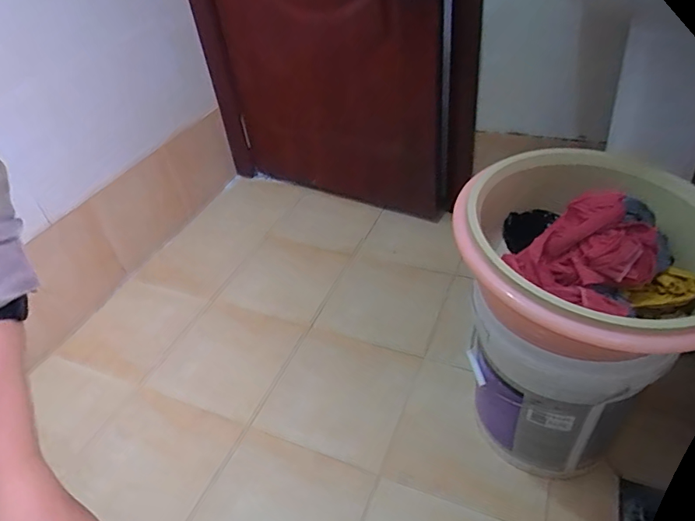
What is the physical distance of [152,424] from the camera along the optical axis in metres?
1.151

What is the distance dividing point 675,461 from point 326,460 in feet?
2.121

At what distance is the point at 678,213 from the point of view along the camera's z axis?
863 mm

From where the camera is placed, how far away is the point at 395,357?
121.0cm

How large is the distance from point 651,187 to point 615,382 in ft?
1.143

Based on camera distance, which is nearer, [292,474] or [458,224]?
[458,224]

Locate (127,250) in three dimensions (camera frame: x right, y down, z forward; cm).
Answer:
(-65.6, -3.1, 148.3)

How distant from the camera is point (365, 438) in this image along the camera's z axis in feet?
3.425

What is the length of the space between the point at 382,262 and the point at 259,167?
2.216 feet

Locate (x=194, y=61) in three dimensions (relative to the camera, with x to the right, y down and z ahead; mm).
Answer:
(-484, -633, 1579)

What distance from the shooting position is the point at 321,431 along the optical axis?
3.514 feet

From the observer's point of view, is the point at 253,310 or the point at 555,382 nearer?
the point at 555,382

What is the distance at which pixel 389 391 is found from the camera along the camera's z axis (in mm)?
1128

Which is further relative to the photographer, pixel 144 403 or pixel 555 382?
pixel 144 403

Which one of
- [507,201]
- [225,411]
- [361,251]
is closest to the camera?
[507,201]

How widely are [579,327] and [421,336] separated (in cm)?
64.7

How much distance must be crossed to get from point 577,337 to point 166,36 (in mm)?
1420

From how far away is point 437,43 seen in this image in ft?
4.509

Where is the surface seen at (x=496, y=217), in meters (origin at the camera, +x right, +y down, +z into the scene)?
(0.262, -0.076, 0.878)

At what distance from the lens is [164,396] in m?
1.159

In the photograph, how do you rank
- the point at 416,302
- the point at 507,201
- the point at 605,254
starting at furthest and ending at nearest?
the point at 416,302 → the point at 507,201 → the point at 605,254

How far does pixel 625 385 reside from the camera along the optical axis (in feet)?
2.311

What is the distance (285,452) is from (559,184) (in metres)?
0.748
